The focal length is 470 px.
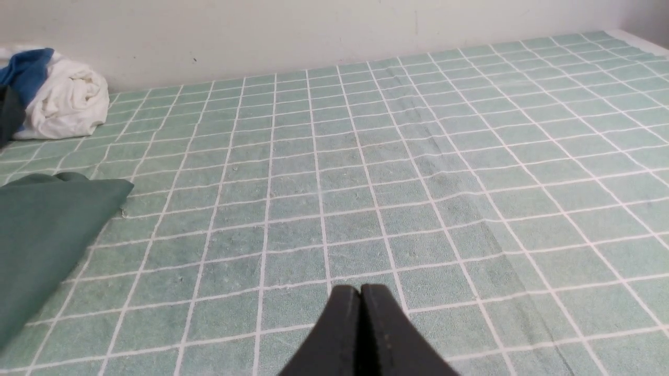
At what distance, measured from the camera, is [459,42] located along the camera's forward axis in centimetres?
77.5

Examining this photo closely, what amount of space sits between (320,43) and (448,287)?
540 mm

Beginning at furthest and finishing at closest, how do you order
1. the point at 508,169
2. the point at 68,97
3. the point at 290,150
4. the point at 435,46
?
the point at 435,46
the point at 68,97
the point at 290,150
the point at 508,169

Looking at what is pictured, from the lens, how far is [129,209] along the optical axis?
0.452 meters

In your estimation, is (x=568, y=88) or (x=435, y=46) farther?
(x=435, y=46)

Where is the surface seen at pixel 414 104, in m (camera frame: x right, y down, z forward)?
(0.089, -0.117, 0.603)

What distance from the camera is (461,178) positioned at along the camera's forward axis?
17.47 inches

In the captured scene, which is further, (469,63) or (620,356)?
(469,63)

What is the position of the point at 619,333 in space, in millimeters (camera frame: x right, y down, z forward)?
(164, 82, 283)

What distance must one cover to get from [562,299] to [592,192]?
0.137m

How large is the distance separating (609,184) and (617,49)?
0.395 meters

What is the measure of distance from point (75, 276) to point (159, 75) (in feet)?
1.588

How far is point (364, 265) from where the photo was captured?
0.357 m

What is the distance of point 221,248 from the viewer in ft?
1.277

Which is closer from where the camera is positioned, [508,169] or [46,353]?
[46,353]

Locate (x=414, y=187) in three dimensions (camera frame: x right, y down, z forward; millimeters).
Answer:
(65, -9, 439)

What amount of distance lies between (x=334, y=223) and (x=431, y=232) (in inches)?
3.24

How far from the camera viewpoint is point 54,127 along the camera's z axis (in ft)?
2.097

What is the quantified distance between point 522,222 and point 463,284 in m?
0.087

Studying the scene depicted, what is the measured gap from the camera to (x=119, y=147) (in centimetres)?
58.4

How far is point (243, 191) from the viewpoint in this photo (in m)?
0.462

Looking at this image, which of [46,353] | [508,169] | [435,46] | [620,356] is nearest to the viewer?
[620,356]

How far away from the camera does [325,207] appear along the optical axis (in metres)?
0.426
